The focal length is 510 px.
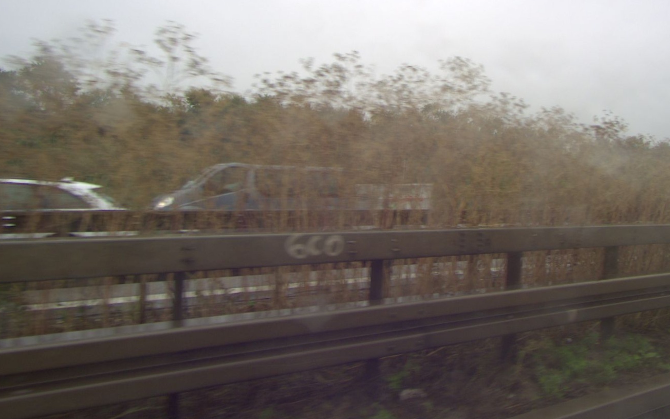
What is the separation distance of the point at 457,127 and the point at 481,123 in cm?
40

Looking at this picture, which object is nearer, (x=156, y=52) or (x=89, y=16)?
(x=89, y=16)

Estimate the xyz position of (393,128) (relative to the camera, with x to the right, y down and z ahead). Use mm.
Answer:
(480, -636, 4084)

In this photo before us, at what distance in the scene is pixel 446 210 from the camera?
186 inches

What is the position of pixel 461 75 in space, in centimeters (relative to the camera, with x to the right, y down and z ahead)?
(115, -117, 451)

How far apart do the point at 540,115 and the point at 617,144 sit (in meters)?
0.85

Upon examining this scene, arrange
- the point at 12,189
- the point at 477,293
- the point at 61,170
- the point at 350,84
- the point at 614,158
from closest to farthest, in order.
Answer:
the point at 61,170 → the point at 12,189 → the point at 477,293 → the point at 350,84 → the point at 614,158

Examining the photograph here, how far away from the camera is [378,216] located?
4.63m

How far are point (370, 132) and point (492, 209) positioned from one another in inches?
45.8

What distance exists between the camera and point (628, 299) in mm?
4247

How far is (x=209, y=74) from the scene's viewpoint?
348 cm

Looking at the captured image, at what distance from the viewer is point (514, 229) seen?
3.93 meters

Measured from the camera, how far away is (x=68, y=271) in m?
2.48

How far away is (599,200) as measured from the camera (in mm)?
4945

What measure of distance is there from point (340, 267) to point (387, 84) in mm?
1765

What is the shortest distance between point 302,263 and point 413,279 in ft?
4.76

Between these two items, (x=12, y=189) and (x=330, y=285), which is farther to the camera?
(x=330, y=285)

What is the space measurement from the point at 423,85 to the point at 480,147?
2.43 feet

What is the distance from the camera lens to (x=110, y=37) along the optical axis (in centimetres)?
340

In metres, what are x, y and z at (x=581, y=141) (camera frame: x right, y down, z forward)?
(2.31, -0.61, 4.59)

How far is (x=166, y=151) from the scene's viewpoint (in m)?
3.23

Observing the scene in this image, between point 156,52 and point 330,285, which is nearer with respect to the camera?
point 156,52

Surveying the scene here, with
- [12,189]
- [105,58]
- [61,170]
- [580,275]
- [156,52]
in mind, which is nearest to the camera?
[61,170]
